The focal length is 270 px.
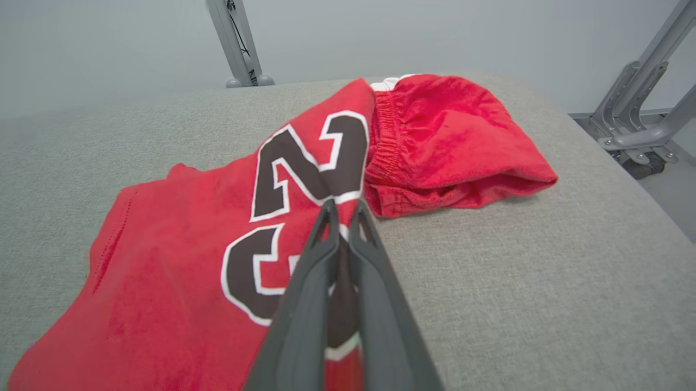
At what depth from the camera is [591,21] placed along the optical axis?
1.917 feet

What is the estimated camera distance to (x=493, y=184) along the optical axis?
0.665ft

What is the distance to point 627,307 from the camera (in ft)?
0.530

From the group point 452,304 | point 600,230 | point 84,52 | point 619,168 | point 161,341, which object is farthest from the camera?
point 84,52

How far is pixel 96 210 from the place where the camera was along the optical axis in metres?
0.220

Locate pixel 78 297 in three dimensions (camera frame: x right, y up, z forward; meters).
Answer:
(-0.173, -0.068, 0.164)

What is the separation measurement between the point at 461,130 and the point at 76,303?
29.2 cm

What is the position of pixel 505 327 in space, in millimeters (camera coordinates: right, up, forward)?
(95, -81, 157)

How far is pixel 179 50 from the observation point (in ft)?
1.910

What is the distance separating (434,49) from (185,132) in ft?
1.882

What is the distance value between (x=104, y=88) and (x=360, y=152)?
32.48 inches

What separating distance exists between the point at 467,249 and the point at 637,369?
4.40 inches

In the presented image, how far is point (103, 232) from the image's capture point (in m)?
0.187

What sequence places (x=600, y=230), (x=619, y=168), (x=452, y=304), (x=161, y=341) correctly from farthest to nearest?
(x=619, y=168), (x=600, y=230), (x=452, y=304), (x=161, y=341)

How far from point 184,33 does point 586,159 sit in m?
0.728

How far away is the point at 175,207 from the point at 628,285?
317 mm

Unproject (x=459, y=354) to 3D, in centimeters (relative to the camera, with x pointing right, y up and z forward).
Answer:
(6.4, -9.2, 14.9)

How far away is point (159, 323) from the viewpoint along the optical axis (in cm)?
14.3

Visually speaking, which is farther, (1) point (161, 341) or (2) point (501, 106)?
(2) point (501, 106)

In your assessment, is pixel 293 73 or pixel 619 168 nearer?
pixel 619 168

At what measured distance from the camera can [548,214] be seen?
0.207 m

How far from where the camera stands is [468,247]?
0.189 m

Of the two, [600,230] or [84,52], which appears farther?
[84,52]
